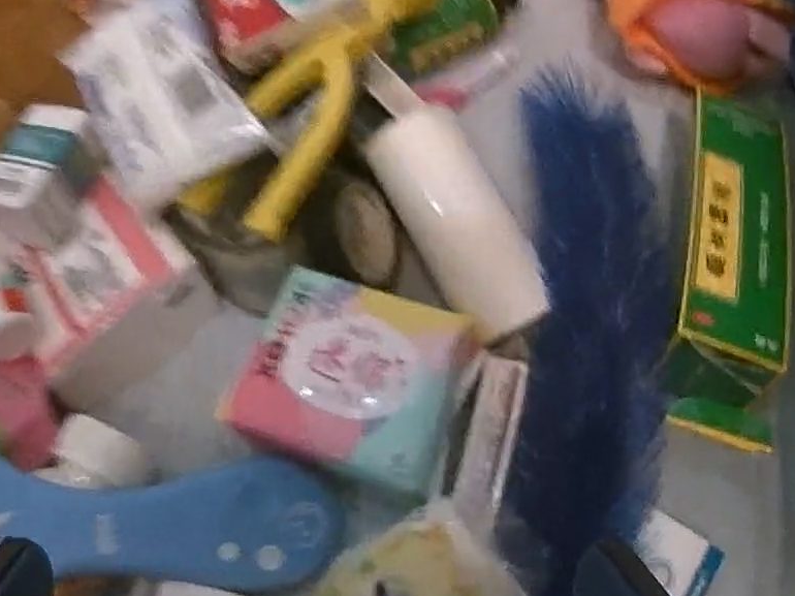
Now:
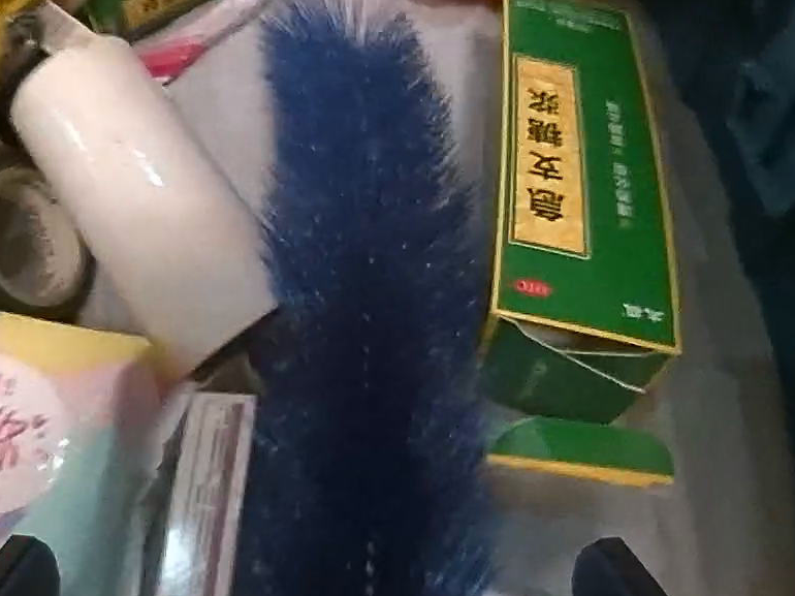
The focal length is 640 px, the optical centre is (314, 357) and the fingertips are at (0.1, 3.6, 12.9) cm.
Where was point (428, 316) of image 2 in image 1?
[640, 329]
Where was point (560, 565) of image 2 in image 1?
[694, 501]
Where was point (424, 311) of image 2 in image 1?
[638, 325]
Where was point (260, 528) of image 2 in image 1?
[525, 448]
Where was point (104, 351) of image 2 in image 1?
[444, 322]
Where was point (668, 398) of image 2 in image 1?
[776, 398]
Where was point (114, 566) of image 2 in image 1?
[433, 461]
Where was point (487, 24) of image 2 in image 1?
[679, 106]
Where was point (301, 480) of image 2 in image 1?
[554, 420]
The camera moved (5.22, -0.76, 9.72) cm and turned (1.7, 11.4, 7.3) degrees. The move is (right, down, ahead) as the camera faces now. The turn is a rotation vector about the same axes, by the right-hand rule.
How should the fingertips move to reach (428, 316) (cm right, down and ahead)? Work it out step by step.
Same point in image 1: (640, 329)
Lens distortion: too large to triangulate
Estimated depth ≈ 16.4 cm
Right of the camera = (x − centre x) × depth / focal length = (428 − 314) × 16.4 / 640 = 2.9 cm
Down from the camera = (y − centre y) × depth / focal length = (316 − 357) × 16.4 / 640 = -1.1 cm
From the fingertips = (right, down, depth) − fingertips = (2.9, -1.1, 16.4) − (0.1, 3.6, 12.9) = (2.8, -4.7, 3.5) cm
Between the fingers? no
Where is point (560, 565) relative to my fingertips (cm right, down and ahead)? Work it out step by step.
Same point in image 1: (694, 501)
Lens distortion: large, but it has little effect on this depth
Without the rotation = (694, 501) rotated by (-1.7, -11.4, -7.3) degrees = (554, 469)
Disparity in y = 469 − 565 = -96 px
Pixels from centre = 469 − 357 = 112 px
Depth = (focal length × move down − pixels from centre × move ahead) / disparity = (640 × (-0.76) − 112 × 9.72) / (-96) = (-486.4 − 1088.64) / (-96) = -1575.04 / (-96) = 16.4 cm
Right of the camera ≈ 7.0 cm
Down from the camera ≈ 5.9 cm
From the fingertips = (right, down, depth) − fingertips = (7.0, 5.9, 16.4) − (0.1, 3.6, 12.9) = (6.9, 2.3, 3.5) cm
Between the fingers? no
